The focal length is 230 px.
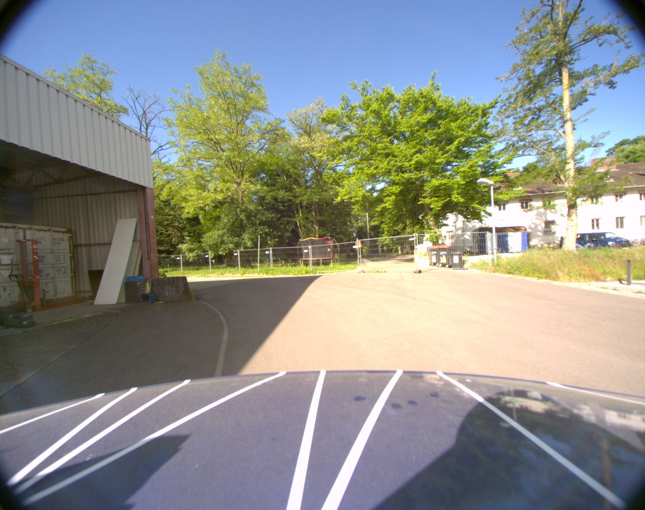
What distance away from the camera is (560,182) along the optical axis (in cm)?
1661

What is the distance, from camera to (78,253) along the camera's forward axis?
8280 millimetres

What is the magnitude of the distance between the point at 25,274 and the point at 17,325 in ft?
8.94

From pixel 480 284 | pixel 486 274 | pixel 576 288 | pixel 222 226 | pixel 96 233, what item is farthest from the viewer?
pixel 222 226

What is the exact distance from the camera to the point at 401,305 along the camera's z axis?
21.1 ft

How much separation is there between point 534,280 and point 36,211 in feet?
61.3

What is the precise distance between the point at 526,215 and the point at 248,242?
117 ft

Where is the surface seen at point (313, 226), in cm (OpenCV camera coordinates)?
(-141, -429, 3197)

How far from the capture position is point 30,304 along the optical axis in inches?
257

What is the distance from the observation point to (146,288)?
24.5 ft

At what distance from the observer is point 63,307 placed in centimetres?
715

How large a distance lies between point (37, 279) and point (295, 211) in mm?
31058

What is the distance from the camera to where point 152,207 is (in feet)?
26.2

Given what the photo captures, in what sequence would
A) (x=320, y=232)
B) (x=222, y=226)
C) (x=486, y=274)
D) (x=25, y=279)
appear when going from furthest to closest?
(x=320, y=232)
(x=222, y=226)
(x=486, y=274)
(x=25, y=279)

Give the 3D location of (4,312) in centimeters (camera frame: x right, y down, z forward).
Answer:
(-900, 154, 639)

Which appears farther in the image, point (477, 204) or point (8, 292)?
point (477, 204)

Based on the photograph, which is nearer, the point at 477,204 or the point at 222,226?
the point at 477,204

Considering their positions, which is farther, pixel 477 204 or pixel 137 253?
pixel 477 204

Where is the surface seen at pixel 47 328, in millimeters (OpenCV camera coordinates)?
(-6512, 1675, 5336)

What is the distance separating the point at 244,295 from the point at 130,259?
12.9ft

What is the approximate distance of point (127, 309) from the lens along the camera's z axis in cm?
709

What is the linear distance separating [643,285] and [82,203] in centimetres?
1884

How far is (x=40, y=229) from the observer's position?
8245 mm
